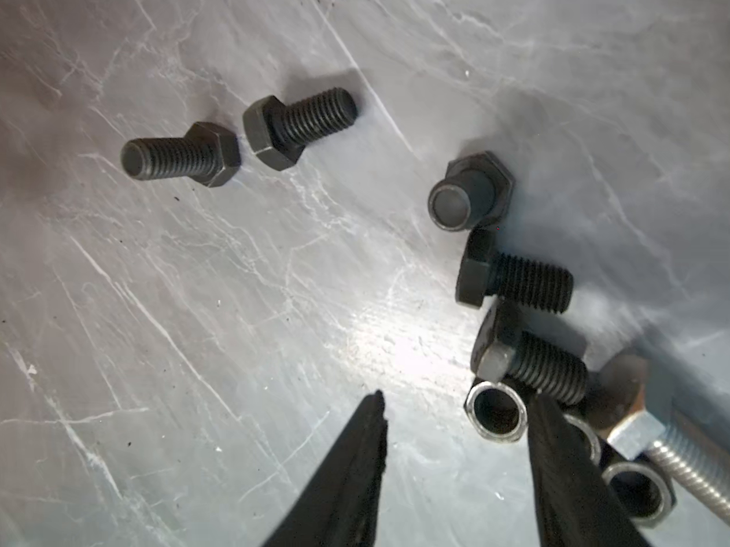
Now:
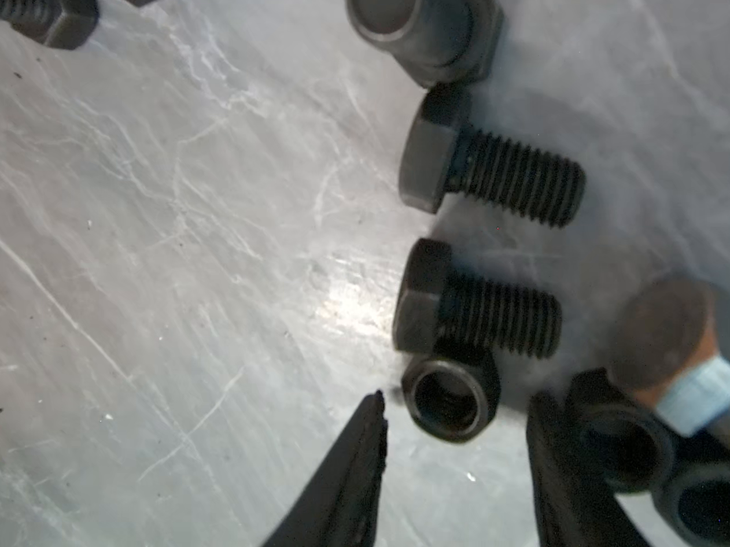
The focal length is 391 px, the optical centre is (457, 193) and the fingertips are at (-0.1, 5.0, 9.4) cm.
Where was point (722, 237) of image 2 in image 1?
[663, 324]
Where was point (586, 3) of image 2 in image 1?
[567, 175]
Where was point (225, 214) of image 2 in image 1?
[322, 299]
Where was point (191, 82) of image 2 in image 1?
[303, 209]
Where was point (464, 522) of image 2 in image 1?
[495, 533]
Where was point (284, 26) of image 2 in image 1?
[370, 178]
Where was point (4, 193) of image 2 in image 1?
[155, 279]
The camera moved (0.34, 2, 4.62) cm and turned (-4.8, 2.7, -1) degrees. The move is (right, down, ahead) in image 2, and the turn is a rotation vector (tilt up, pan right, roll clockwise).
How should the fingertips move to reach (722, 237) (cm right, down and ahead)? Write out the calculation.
Same point in image 1: (663, 324)
Lens distortion: small
Corrected for the turn = (663, 324) rotated by (4.8, -2.7, 1) degrees = (634, 289)
Shift in x = 634 - 722 = -88 px
Pixels from centre = 634 - 457 = 177 px
Depth = (focal length * move right - pixels from centre * move ahead) / shift = (391 * 0.34 - 177 * 4.62) / (-88) = (132.94 - 817.74) / (-88) = -684.8 / (-88) = 7.8 cm
Right of the camera = (x - centre x) * depth / focal length = (722 - 457) * 7.8 / 391 = 5.3 cm
Down from the camera = (y - centre y) * depth / focal length = (237 - 193) * 7.8 / 391 = 0.9 cm
From the fingertips = (right, down, depth) - fingertips = (5.3, 0.9, 7.8) - (-0.1, 5.0, 9.4) = (5.4, -4.1, -1.6) cm
Between the fingers? no
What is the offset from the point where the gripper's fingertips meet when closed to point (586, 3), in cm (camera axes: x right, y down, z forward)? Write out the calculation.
Same point in image 1: (567, 175)
Lens distortion: small
Corrected for the turn = (567, 175) rotated by (4.8, -2.7, 1) degrees = (549, 144)
Shift in y = 144 - 3 = 141 px
Pixels from centre = 144 - 193 = -49 px
Depth = (focal length * move down - pixels from centre * move ahead) / shift = (391 * 2 - (-49) * 4.62) / 141 = (782 - (-226.38)) / 141 = 1008.38 / 141 = 7.2 cm
Right of the camera: about 2.4 cm
Down from the camera: about -3.3 cm
From the fingertips = (right, down, depth) - fingertips = (2.4, -3.3, 7.2) - (-0.1, 5.0, 9.4) = (2.5, -8.3, -2.2) cm
Between the fingers? no
